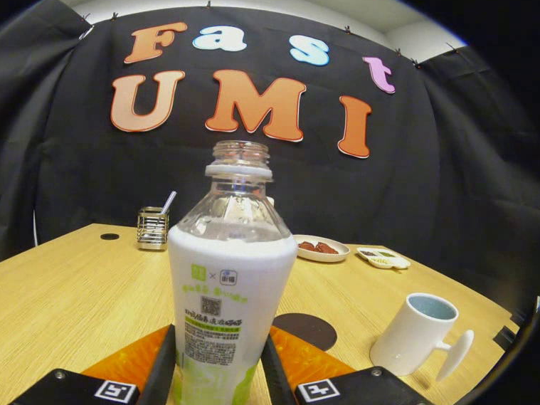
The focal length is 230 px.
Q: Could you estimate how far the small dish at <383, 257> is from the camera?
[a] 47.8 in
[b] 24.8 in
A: b
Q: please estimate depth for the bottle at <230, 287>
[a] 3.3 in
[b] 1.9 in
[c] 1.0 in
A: a
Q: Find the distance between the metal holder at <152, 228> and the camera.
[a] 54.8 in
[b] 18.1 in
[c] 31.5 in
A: b
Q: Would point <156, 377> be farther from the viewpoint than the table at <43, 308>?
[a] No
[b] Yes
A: a
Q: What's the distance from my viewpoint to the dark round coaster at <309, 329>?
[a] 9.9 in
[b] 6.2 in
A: a
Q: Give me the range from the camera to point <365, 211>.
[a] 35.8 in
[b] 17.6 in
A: a
